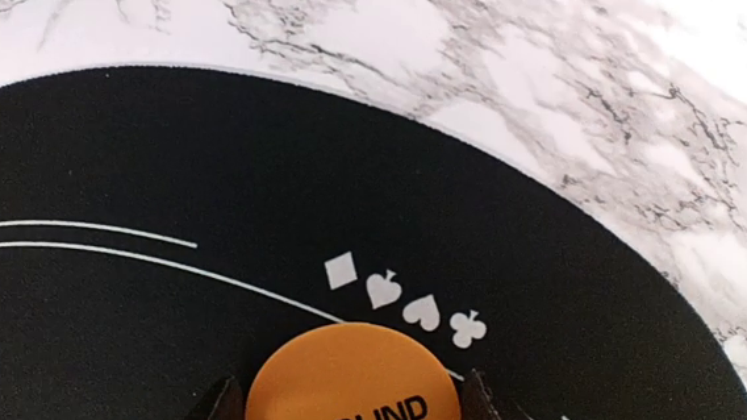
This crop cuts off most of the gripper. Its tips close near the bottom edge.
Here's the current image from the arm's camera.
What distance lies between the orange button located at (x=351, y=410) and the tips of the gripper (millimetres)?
4 mm
